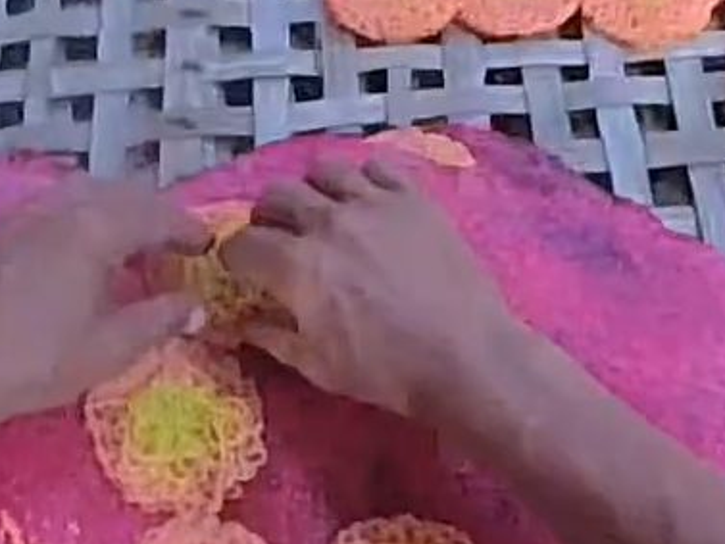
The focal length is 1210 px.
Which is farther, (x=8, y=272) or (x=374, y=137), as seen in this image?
(x=374, y=137)

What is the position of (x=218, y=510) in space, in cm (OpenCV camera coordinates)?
(-6.1, 10.1, 51.2)

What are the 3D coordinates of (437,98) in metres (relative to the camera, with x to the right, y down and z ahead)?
(0.040, -0.092, 0.641)

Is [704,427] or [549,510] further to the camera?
[704,427]

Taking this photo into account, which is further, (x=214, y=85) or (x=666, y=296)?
(x=214, y=85)

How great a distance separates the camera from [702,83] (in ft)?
2.121

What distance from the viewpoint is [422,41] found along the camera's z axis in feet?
2.159

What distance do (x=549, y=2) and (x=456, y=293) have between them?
9.96 inches

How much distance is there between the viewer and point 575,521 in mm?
432

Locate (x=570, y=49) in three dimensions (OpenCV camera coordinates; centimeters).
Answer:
(11.3, -12.1, 65.7)

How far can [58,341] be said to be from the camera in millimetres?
452

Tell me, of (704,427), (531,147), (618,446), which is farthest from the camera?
(531,147)

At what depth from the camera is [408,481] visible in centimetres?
52.2

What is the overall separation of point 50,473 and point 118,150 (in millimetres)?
204

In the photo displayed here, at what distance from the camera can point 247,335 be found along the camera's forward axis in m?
0.545

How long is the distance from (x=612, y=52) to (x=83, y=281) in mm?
335

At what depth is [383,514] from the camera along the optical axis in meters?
0.514

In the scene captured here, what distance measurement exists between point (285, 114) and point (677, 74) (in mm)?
212

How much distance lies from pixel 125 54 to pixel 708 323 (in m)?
0.341

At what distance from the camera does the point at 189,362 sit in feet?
1.753

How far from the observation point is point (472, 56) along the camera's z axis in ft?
2.140

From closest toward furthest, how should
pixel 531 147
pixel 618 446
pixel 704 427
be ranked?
pixel 618 446 → pixel 704 427 → pixel 531 147

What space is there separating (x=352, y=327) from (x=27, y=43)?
0.303 m
